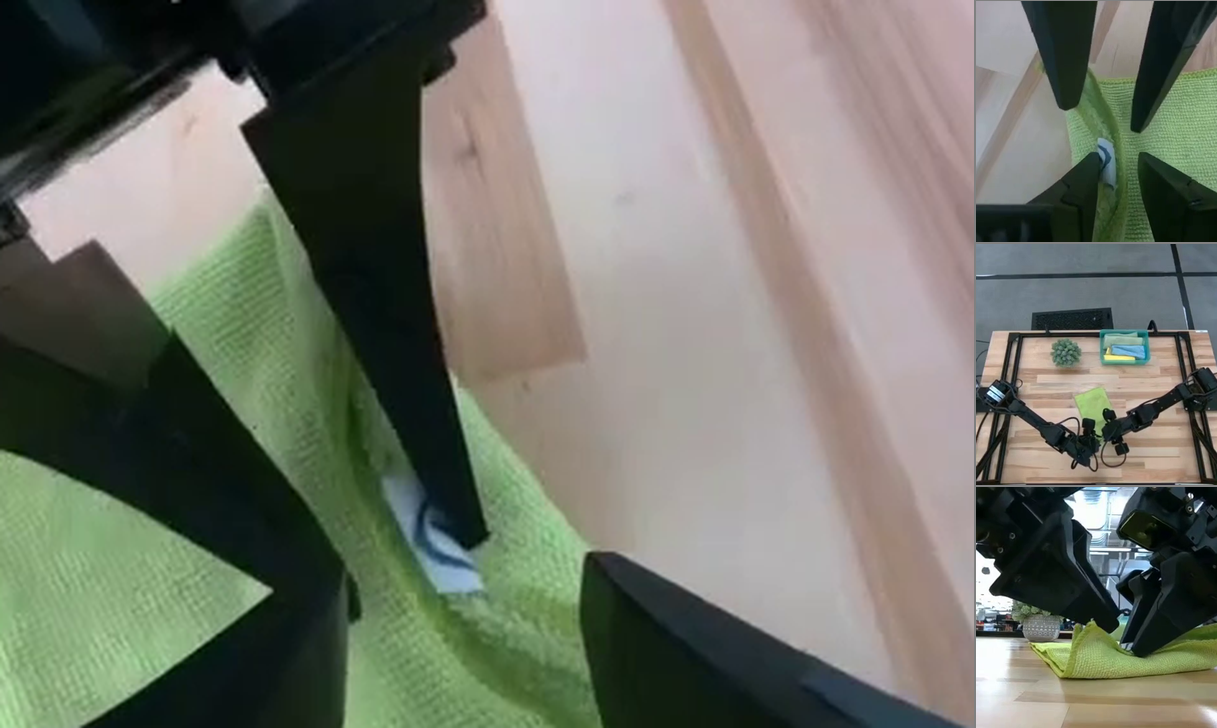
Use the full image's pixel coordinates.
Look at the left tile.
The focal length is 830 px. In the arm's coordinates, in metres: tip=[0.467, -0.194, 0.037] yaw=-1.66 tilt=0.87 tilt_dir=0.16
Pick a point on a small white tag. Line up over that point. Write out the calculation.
Small white tag: at (432, 535)
Spot straight below the gripper: (497, 645)
Error right in the image ~ -0.009 m
Error up in the image ~ 0.018 m
Image right, in the arm's axes = (cos(yaw), sin(yaw)) = (cos(-1.66), sin(-1.66)) = (-0.089, -0.996)
Image up, in the arm's axes = (-sin(yaw), cos(yaw)) = (0.996, -0.089)
Move = error right * image right + error up * image up = -0.009 * (-0.089, -0.996) + 0.018 * (0.996, -0.089) = (0.019, 0.007) m
Target = tip + move = (0.467, -0.194) + (0.019, 0.007) = (0.486, -0.187) m
Length of the move = sqrt(0.019**2 + 0.007**2) = 0.02025 m
Lined up already (within 0.02 m)? 0.02025 >= 0.02, so no
